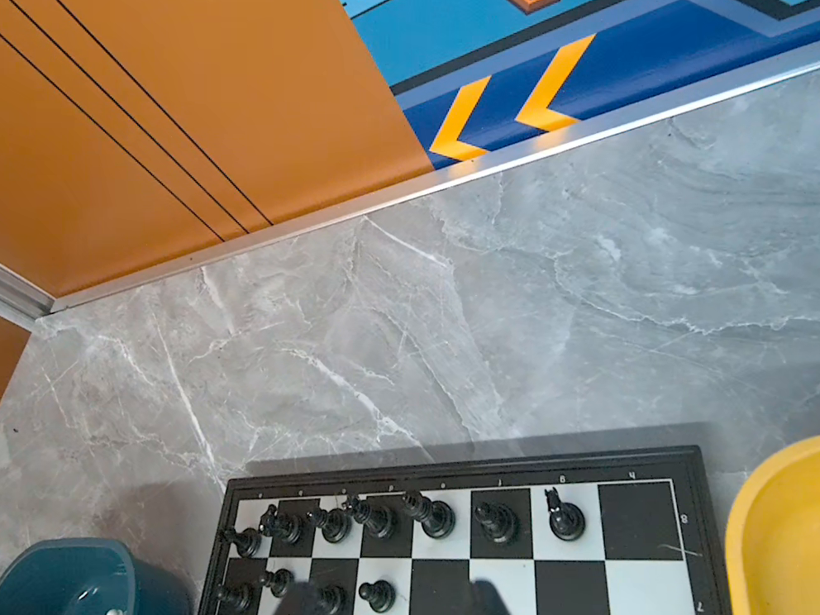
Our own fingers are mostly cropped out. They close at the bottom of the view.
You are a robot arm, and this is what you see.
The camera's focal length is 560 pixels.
Q: Along the line the hand is pointing, how far ahead of the fingertips does the board at <612, 598> lie in m? Digits only.
A: 0.113
Q: Sideways distance, fingertips to the board at <612, 598> in m?
A: 0.111 right
